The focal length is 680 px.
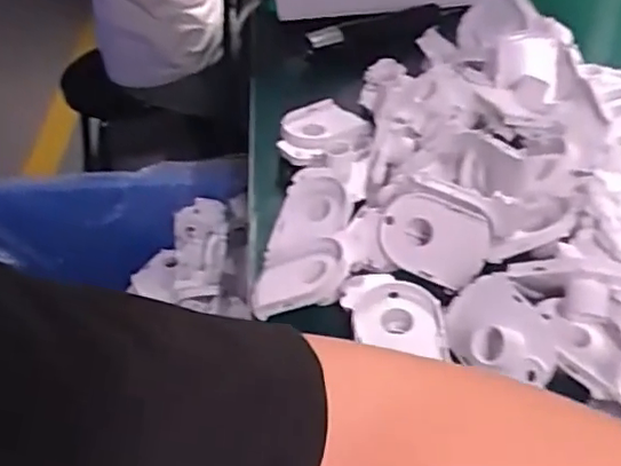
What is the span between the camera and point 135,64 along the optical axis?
122.3 centimetres

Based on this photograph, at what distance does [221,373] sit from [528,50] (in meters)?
0.519

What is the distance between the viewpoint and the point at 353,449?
257 mm

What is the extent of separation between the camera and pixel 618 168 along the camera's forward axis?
1.960ft

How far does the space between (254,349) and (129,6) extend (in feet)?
3.246

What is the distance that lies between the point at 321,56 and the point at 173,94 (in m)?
0.624

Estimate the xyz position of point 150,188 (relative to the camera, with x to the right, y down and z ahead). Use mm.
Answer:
(-210, -59, 891)

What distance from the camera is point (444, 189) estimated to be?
1.756ft

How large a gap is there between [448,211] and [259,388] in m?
0.324

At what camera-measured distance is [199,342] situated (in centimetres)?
25.1

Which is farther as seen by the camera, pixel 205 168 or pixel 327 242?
pixel 205 168

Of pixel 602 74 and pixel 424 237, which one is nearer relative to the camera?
pixel 424 237

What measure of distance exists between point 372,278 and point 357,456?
0.273 m

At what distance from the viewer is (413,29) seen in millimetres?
844

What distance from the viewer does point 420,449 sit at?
0.258 meters

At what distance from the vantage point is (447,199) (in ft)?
1.759

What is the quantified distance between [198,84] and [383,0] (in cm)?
53.1

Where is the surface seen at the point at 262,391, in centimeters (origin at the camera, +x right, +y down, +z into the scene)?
(-1.8, 5.9, 25.2)

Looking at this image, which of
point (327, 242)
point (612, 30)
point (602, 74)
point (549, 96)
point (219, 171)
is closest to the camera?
point (327, 242)

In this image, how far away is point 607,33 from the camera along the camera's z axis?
108.6 centimetres

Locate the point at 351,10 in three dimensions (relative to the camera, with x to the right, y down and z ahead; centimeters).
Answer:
(5.4, -28.9, 87.9)

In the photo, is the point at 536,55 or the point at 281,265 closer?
the point at 281,265

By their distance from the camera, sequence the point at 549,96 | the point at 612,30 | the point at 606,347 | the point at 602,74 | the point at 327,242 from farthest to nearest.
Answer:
the point at 612,30, the point at 602,74, the point at 549,96, the point at 327,242, the point at 606,347
